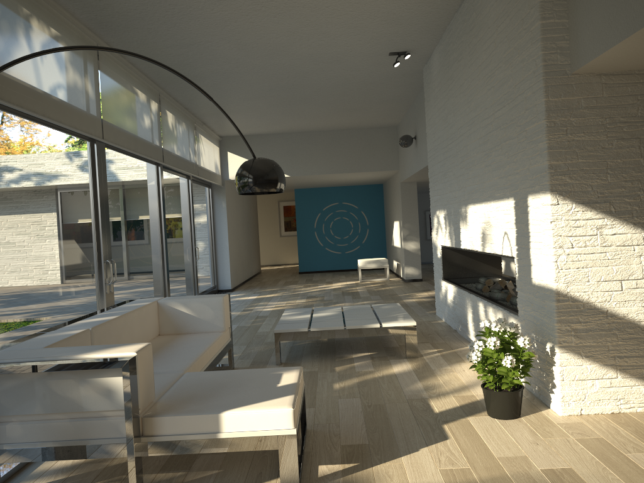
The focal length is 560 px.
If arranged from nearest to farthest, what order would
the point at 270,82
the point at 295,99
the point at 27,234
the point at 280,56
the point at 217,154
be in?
1. the point at 27,234
2. the point at 280,56
3. the point at 270,82
4. the point at 295,99
5. the point at 217,154

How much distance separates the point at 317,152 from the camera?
10906 mm

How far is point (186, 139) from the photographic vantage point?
832 cm

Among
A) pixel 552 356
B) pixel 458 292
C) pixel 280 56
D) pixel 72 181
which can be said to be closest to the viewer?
pixel 552 356

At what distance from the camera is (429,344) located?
5251 mm

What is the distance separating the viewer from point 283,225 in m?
18.2

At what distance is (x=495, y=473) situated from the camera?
2.53m

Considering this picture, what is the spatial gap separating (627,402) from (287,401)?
2.02 meters

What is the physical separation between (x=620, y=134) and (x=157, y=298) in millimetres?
3555

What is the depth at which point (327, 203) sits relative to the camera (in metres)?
14.4

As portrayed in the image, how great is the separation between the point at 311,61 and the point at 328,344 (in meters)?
3.17

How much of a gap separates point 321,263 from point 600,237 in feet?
37.2

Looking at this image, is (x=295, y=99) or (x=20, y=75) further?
(x=295, y=99)

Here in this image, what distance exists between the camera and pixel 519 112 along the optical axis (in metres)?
3.59

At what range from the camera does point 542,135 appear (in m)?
3.22

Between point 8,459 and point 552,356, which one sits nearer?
point 8,459

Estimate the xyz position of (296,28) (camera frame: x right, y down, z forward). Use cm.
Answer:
(-24, -194, 527)

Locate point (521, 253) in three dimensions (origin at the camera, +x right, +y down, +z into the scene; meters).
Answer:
(1.32, 0.12, 3.69)

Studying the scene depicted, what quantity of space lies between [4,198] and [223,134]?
23.5 ft

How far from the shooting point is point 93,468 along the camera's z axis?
284 centimetres

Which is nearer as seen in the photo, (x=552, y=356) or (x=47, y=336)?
(x=47, y=336)

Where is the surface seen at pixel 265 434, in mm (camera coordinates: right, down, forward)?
(-248, 883, 2455)

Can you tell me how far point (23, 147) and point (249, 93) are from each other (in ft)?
13.3
